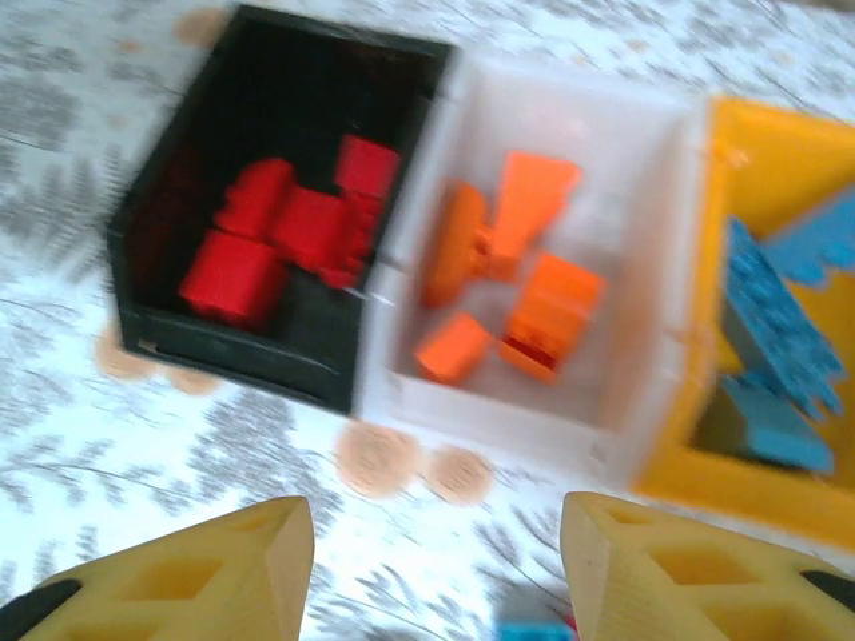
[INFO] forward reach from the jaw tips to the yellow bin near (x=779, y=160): 18.4 cm
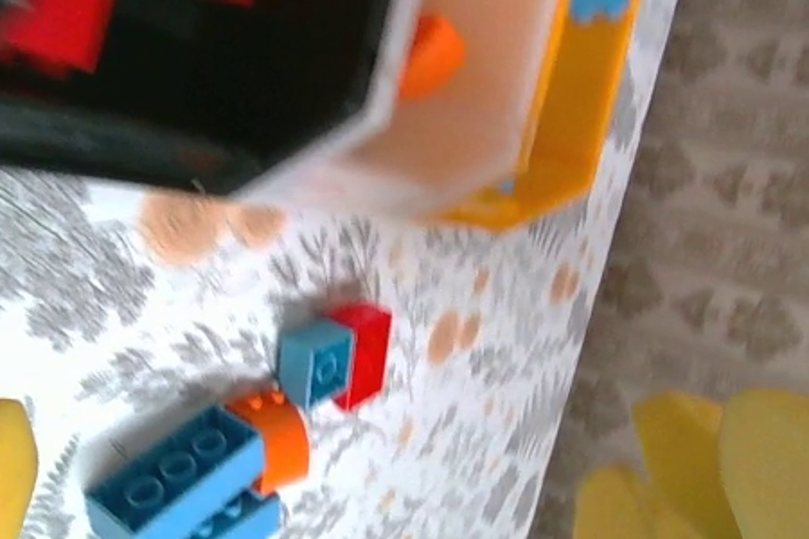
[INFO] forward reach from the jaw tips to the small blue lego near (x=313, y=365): 18.7 cm
